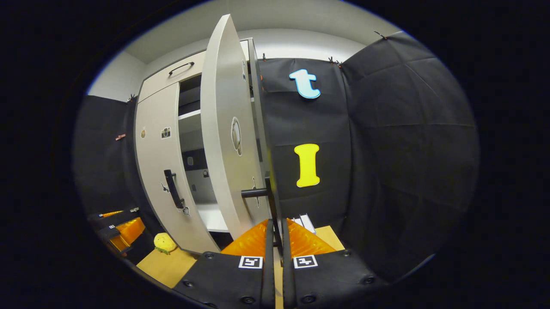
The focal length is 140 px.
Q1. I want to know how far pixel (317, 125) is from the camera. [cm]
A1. The camera is 75.4 cm from pixel (317, 125).

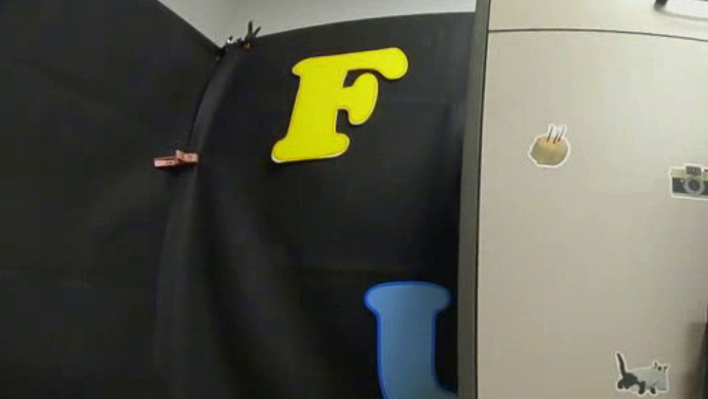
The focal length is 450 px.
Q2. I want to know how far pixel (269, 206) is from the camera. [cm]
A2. The camera is 93.8 cm from pixel (269, 206).

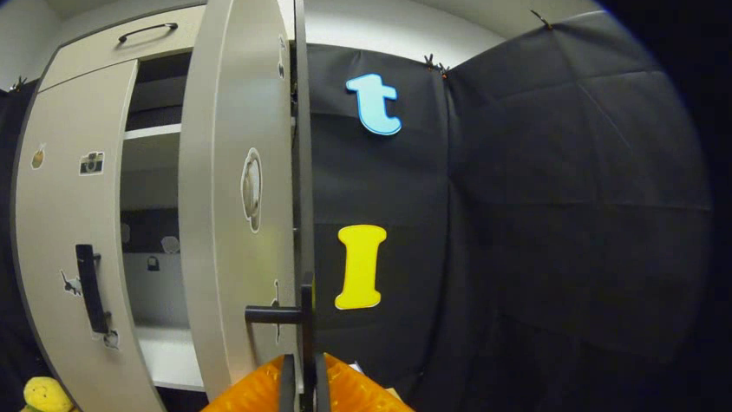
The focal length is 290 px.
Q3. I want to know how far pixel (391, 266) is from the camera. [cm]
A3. The camera is 81.9 cm from pixel (391, 266).

